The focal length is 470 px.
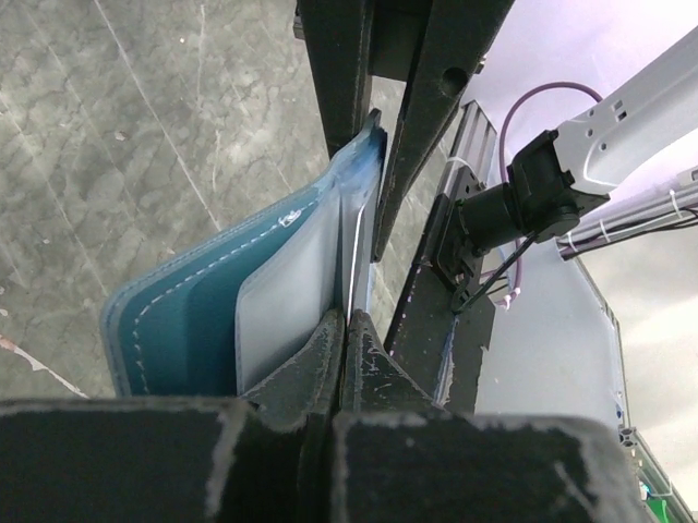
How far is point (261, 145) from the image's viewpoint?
1.116 ft

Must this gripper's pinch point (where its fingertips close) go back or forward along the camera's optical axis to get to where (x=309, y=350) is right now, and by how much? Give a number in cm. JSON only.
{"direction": "back", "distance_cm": 4.3}

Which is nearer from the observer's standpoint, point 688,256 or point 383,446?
point 383,446

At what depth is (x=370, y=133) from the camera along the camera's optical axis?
15.3cm

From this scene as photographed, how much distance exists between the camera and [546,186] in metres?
0.429

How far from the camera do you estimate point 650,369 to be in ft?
3.879

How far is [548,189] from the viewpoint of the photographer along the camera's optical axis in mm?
427

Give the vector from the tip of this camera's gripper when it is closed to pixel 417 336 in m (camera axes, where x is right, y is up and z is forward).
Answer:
(0.058, -0.045, 0.250)

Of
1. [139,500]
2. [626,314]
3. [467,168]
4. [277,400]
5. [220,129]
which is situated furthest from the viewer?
[626,314]

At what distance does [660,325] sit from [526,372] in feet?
2.446

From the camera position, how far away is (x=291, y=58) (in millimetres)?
404

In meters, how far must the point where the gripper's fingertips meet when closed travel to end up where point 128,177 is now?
0.172

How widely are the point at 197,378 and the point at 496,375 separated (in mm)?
428

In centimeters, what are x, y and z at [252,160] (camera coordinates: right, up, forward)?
(-6.6, 7.0, 32.9)

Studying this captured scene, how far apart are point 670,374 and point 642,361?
0.284ft

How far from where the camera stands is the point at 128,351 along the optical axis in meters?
0.097

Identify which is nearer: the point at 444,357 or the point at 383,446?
the point at 383,446

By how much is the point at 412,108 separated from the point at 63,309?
174mm

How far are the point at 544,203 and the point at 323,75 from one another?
0.342m

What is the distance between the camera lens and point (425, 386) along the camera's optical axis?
15.10 inches

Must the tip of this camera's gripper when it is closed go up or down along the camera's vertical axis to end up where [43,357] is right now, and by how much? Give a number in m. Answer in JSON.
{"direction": "down", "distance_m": 0.022}

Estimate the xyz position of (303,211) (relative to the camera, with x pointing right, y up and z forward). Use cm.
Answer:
(-1.1, 1.2, 11.4)

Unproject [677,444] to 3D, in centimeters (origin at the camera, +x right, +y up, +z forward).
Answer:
(100.6, -55.9, 137.7)

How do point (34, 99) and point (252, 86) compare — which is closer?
point (34, 99)

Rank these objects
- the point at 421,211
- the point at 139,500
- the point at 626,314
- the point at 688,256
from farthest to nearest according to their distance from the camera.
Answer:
the point at 626,314
the point at 688,256
the point at 421,211
the point at 139,500

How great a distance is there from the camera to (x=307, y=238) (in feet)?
0.375

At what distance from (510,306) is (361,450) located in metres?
0.569
